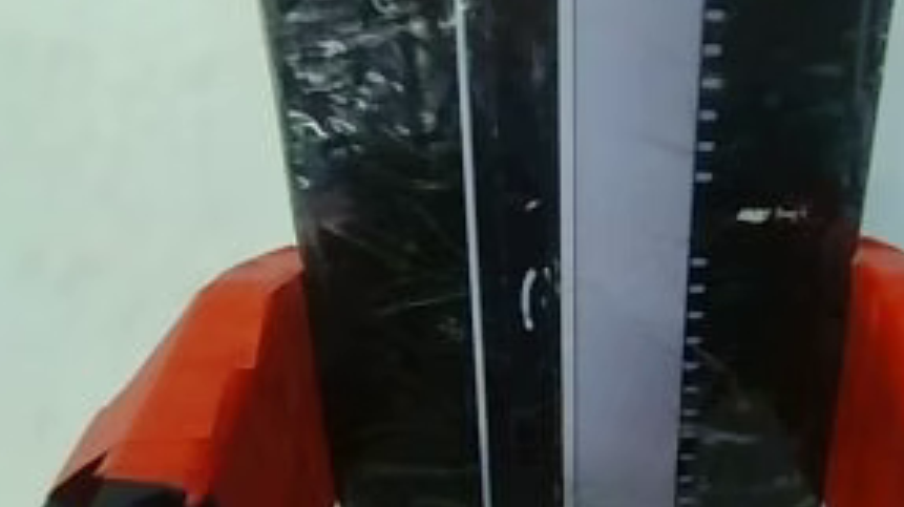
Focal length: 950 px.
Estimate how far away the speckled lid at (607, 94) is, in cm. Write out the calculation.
Real size ≈ 6.1 cm
Edges: (279, 88), (874, 99)
Apparent size = sqrt((874 - 279)^2 + (99 - 88)^2) = 595 px
Depth = focal length * real size / apparent size = 950 * 6.1 / 595 = 9.7 cm
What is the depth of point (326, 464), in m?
0.113
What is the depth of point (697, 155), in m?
0.098
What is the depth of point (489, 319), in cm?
10.5
